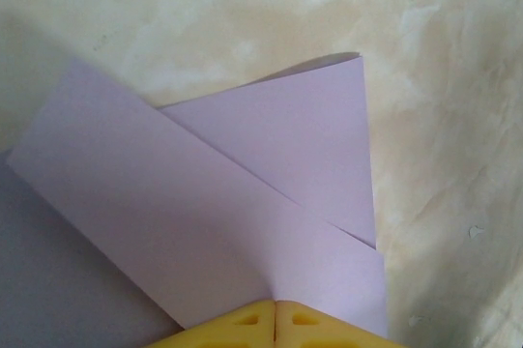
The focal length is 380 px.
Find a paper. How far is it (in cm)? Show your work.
Pixel: (210, 236)
Opposite edges: (164, 309), (248, 149)
Size in pixels = √((248 − 164)² + (309 − 149)²) = 181 px
True size ≈ 3.6 cm
Depth = focal length × true size ÷ size in pixels = 380 × 3.6 ÷ 181 = 7.6 cm
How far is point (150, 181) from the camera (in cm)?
6.7
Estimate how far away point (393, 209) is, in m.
0.122
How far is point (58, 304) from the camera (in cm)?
6.2
